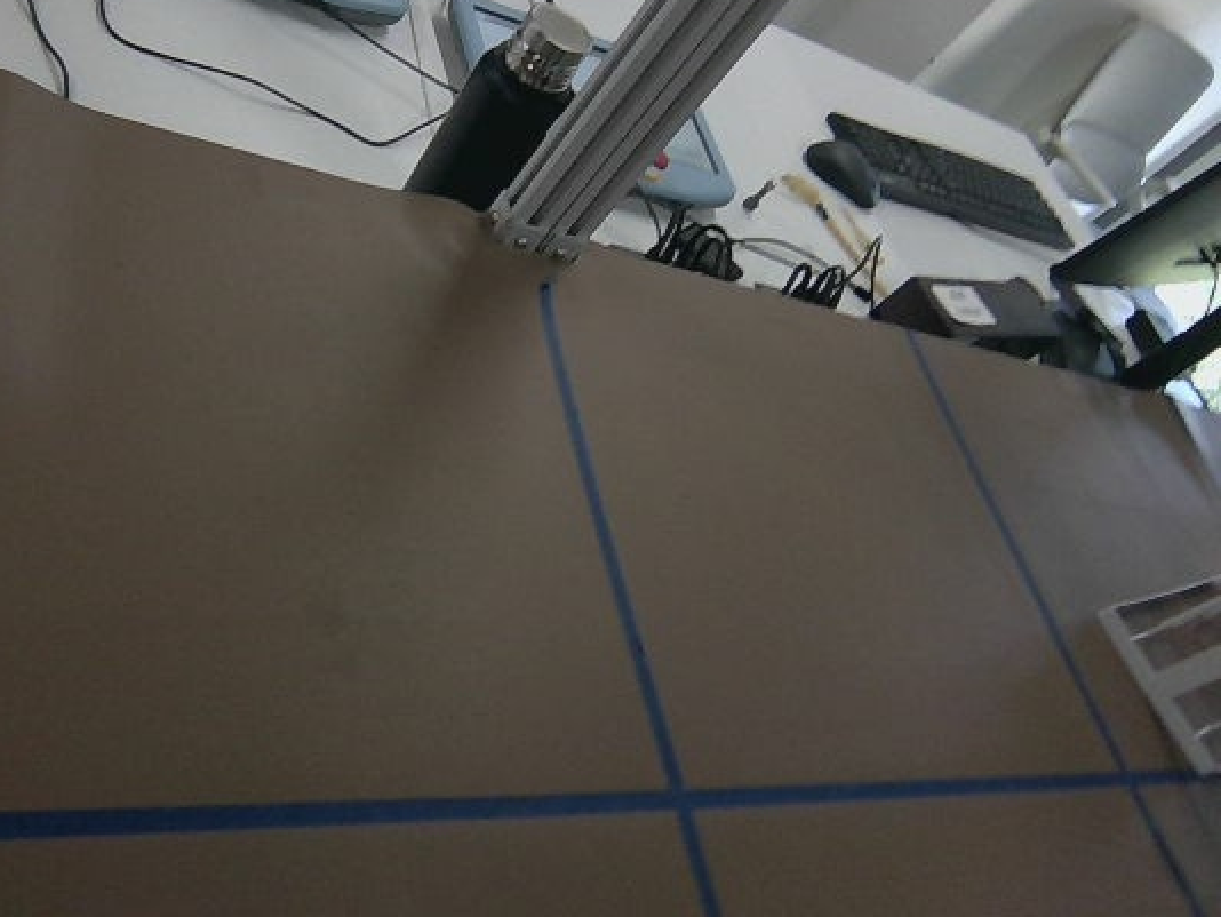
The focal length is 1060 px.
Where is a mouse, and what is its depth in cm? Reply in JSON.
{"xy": [838, 161], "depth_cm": 127.9}
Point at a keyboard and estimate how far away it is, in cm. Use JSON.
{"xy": [924, 174], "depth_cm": 141.6}
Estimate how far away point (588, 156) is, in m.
0.669
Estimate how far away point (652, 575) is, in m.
0.622
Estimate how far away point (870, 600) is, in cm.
70.4
